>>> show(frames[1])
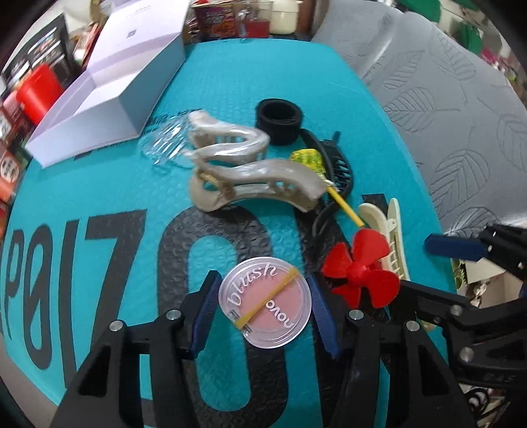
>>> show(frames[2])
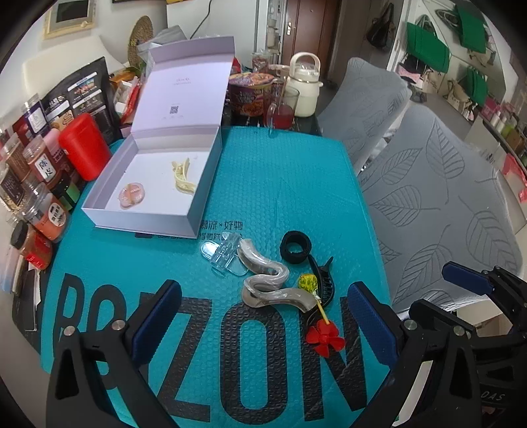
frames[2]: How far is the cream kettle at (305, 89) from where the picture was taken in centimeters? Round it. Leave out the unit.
45
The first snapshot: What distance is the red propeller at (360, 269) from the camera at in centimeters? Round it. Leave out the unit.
10
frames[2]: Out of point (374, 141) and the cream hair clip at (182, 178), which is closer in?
cream hair clip at (182, 178)
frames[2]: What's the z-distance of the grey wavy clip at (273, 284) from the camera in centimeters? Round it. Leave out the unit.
23
